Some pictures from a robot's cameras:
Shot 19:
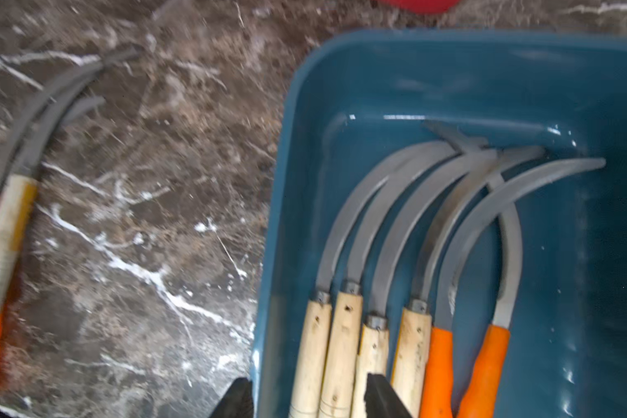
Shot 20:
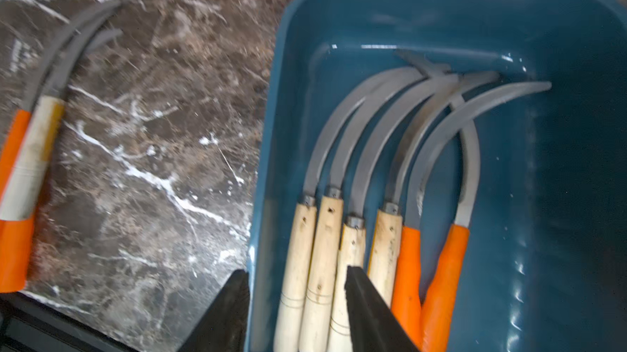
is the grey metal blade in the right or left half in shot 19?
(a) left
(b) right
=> b
